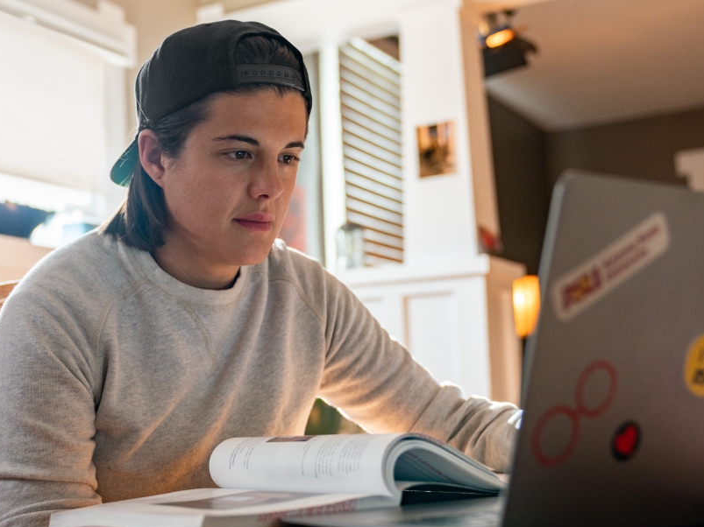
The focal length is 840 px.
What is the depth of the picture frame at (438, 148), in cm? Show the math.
Edges: (436, 123), (436, 175)
Real size ≈ 19.8 cm
Size in the image = 175 − 123 = 52 px
Distance = focal length × real size / size in the image = 840 × 19.8 / 52 = 319.8 cm
